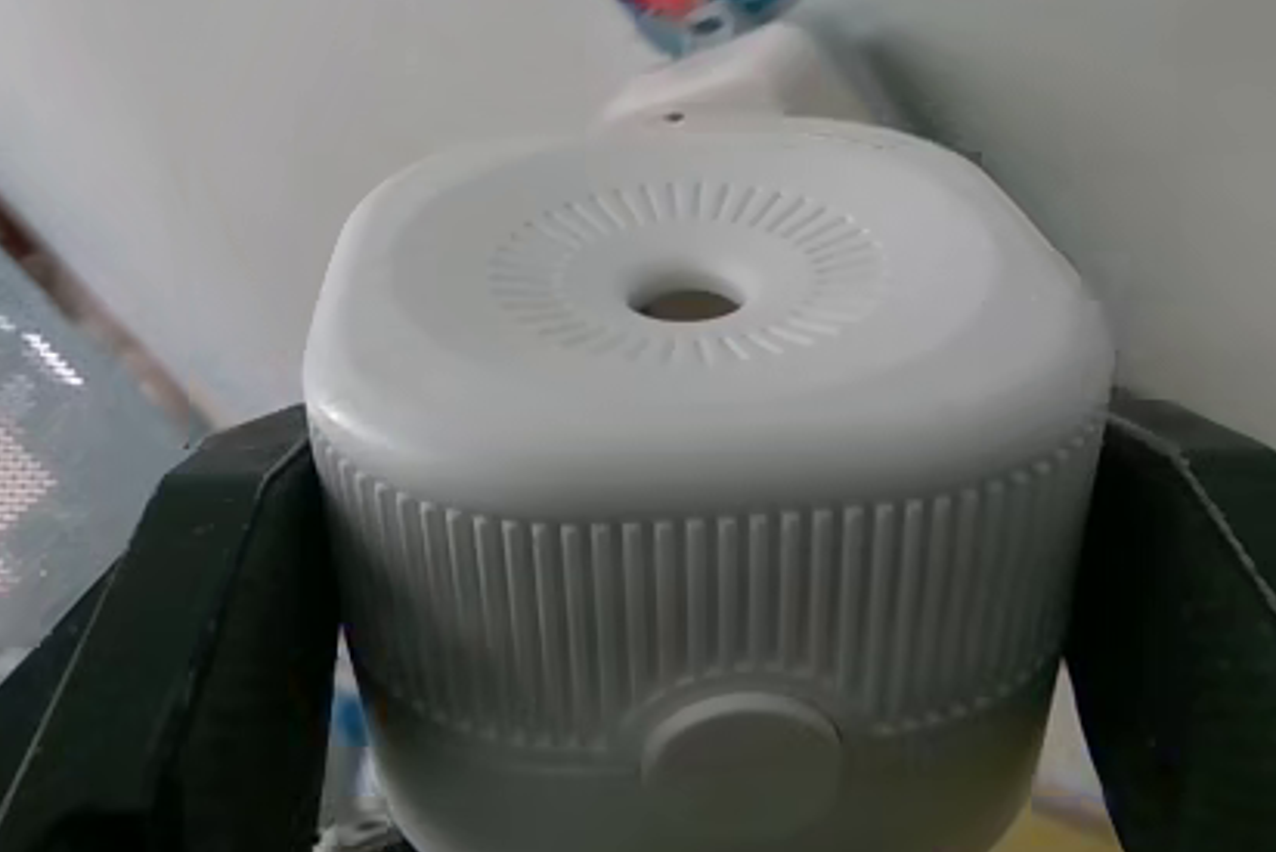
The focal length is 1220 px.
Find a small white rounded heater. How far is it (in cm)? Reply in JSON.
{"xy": [704, 422], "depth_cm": 7.1}
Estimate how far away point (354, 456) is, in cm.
7.4
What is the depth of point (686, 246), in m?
0.09
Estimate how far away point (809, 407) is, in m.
0.07
